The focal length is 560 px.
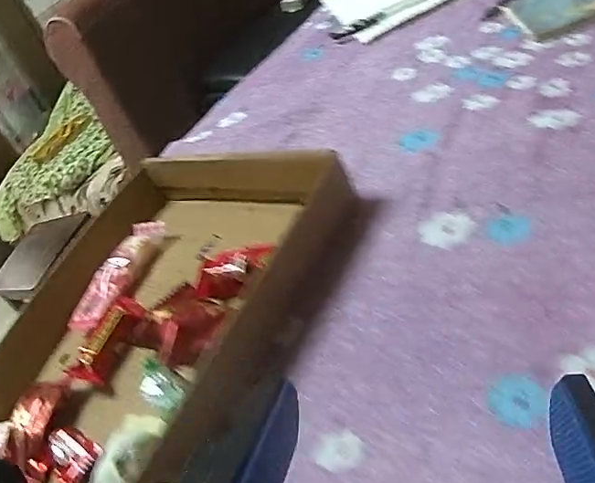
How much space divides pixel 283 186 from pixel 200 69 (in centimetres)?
123.8

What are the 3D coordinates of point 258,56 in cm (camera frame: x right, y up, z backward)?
(-11.4, 47.2, -139.3)

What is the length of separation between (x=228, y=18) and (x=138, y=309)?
4.448ft

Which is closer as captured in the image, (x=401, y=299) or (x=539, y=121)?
(x=401, y=299)

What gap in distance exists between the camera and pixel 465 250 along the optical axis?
25.6 centimetres

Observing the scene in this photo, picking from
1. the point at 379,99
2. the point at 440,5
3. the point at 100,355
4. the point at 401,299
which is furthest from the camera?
the point at 440,5

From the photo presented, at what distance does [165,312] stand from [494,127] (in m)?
0.212

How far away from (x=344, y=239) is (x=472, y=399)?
13.0cm

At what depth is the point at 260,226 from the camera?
35.6 centimetres

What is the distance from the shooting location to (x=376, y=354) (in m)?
0.240

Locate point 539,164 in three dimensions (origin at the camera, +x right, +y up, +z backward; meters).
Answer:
(0.123, 0.040, -0.268)

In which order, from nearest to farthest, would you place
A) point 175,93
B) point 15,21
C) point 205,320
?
1. point 205,320
2. point 175,93
3. point 15,21

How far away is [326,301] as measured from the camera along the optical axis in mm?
280

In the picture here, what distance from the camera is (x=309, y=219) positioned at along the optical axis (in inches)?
11.24

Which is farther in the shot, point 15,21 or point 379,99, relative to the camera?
point 15,21

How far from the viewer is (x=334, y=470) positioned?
20.9 cm

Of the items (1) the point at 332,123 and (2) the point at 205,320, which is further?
(1) the point at 332,123

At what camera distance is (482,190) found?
0.277m

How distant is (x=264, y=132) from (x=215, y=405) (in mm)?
259

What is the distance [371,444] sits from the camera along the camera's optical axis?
0.209m

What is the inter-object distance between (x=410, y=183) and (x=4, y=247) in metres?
3.178

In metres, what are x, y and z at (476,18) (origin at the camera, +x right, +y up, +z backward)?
(0.148, 0.194, -0.440)

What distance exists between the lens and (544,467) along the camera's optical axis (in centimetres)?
16.6
